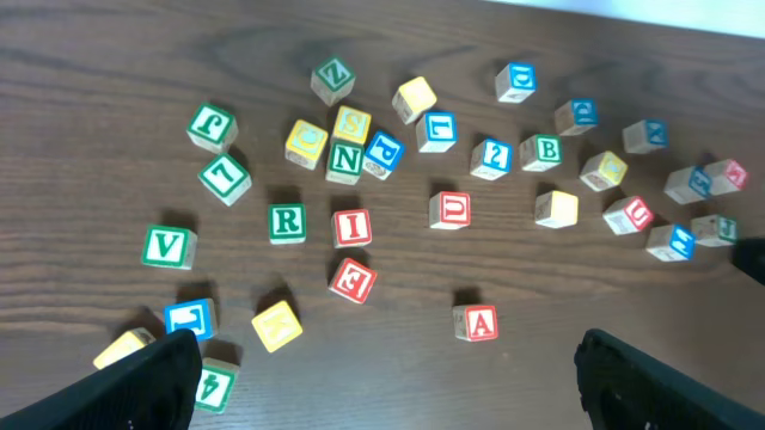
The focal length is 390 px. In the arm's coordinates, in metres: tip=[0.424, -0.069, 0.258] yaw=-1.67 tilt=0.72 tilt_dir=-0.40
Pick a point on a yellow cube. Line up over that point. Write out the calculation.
Yellow cube: at (277, 324)
Where the gripper would land: (305, 317)
Gap right in the picture ≈ -0.024 m
Gap up in the picture ≈ -0.004 m
Picture right, in the arm's axes = (cos(yaw), sin(yaw)) = (cos(-1.67), sin(-1.67)) = (-0.099, -0.995)
Picture up, in the arm's axes = (-sin(yaw), cos(yaw)) = (0.995, -0.099)
Move = gap right * picture right + gap up * picture up = -0.024 * (-0.099, -0.995) + (-0.004) * (0.995, -0.099) = (-0.002, 0.024) m
Target = tip + move = (0.424, -0.069) + (-0.002, 0.024) = (0.422, -0.045) m
Distance to move = sqrt((-0.002)^2 + 0.024^2) = 0.024 m
Lined up before moving (within 0.02 m)? 0.024 >= 0.02, so no
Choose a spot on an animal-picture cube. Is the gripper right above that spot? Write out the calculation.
Animal-picture cube: at (171, 243)
Where the gripper would land: (305, 317)
Gap right in the picture ≈ -0.108 m
Gap up in the picture ≈ 0.057 m
Picture right, in the arm's axes = (cos(yaw), sin(yaw)) = (cos(-1.67), sin(-1.67)) = (-0.099, -0.995)
Picture up, in the arm's axes = (-sin(yaw), cos(yaw)) = (0.995, -0.099)
Move = gap right * picture right + gap up * picture up = -0.108 * (-0.099, -0.995) + 0.057 * (0.995, -0.099) = (0.067, 0.102) m
Target = tip + move = (0.424, -0.069) + (0.067, 0.102) = (0.491, 0.033) m
Distance to move = sqrt(0.067^2 + 0.102^2) = 0.122 m
Lined up (within 0.02 m)? 0.122 >= 0.02, so no
